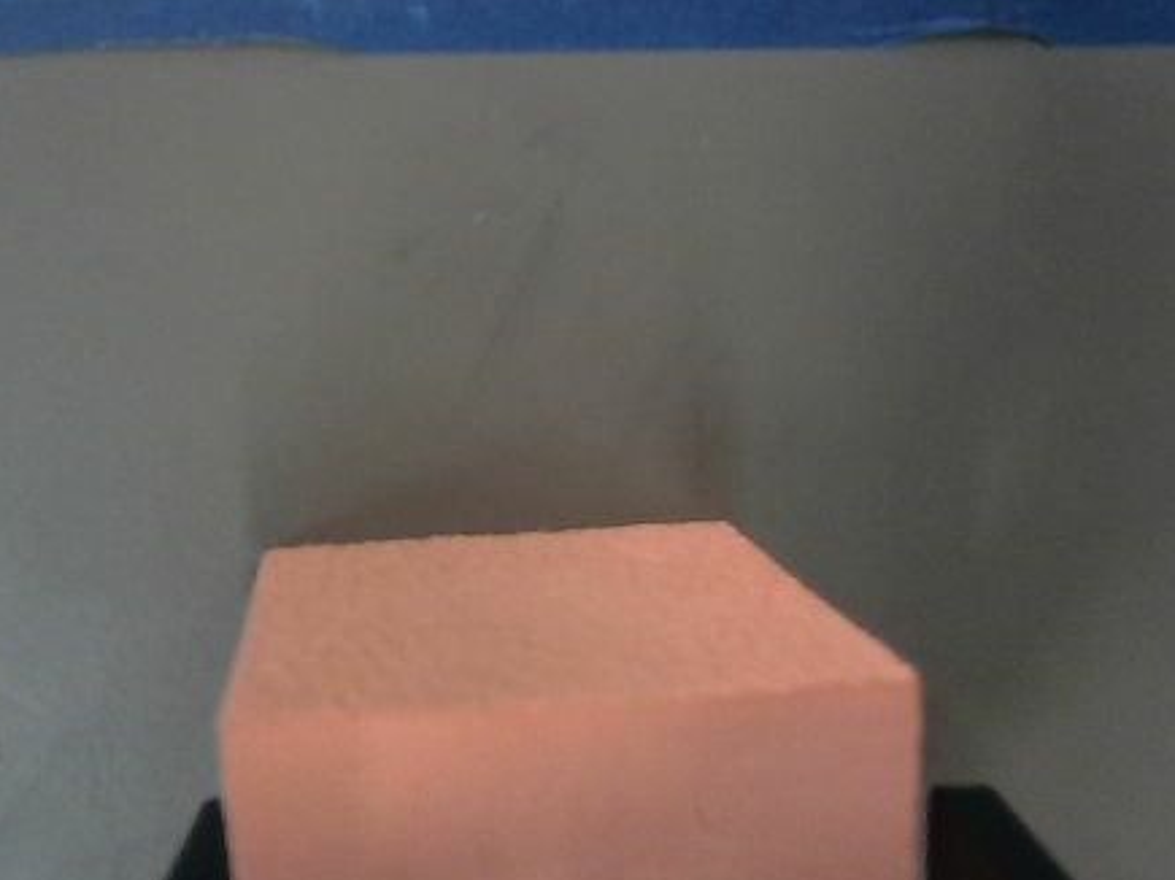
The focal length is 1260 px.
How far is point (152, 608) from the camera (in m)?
0.157
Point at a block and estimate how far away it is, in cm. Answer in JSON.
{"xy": [587, 778], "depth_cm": 10.3}
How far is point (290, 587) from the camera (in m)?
0.139
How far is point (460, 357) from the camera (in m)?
0.157
